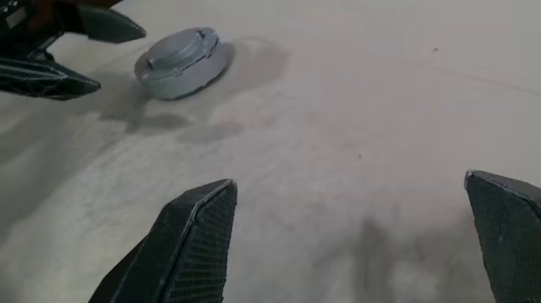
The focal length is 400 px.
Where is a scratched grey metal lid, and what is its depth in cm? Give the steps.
Position in the image: (184, 62)
Endpoints: (143, 86), (220, 42)
Span in pixels = √((220 − 143)² + (86 − 42)²) = 89 px
Actual span ≈ 8.2 cm
Depth = focal length × actual span ÷ span in pixels = 400 × 8.2 ÷ 89 = 36.9 cm
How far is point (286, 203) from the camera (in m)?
0.242
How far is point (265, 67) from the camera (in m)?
0.365
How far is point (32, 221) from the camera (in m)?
0.301
